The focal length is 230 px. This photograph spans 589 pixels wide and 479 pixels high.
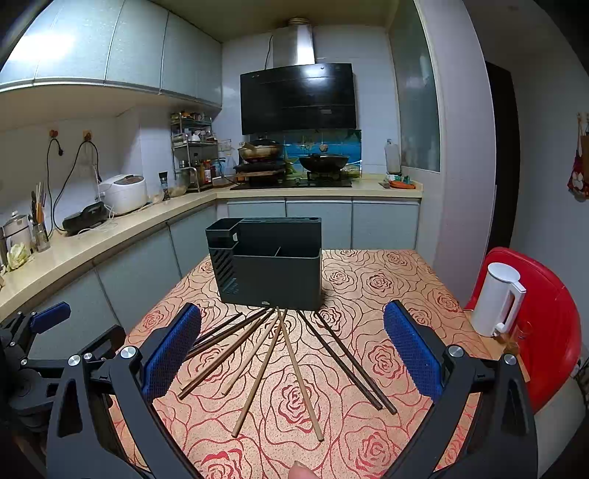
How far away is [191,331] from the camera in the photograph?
0.10 metres

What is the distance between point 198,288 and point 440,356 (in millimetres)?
530

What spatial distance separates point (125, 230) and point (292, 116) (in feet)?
4.29

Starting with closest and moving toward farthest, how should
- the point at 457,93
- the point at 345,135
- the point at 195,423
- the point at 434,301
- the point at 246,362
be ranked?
1. the point at 195,423
2. the point at 246,362
3. the point at 434,301
4. the point at 457,93
5. the point at 345,135

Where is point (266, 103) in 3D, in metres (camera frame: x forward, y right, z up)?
(1.435, -0.193, 1.010)

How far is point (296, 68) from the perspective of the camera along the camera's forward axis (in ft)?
4.22

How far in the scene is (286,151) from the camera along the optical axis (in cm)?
166.6

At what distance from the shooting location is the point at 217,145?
1.71 meters

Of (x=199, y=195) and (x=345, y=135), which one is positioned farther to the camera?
(x=345, y=135)

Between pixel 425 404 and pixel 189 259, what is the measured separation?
114.1cm

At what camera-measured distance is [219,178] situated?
5.031ft

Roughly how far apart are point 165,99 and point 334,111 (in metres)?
1.13

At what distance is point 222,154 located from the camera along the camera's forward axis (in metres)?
1.75

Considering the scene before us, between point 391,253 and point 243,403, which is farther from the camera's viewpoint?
point 391,253

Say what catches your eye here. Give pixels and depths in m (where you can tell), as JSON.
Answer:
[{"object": "dark utensil holder", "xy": [271, 265], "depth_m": 0.395}, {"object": "red chair", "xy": [545, 332]}, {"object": "white kettle", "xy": [493, 299]}, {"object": "rose-patterned table", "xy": [387, 273], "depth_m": 0.528}]

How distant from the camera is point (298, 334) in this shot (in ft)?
1.18

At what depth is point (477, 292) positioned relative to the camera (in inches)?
27.22

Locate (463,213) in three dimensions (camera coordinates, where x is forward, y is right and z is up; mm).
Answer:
(792, 760, 125)
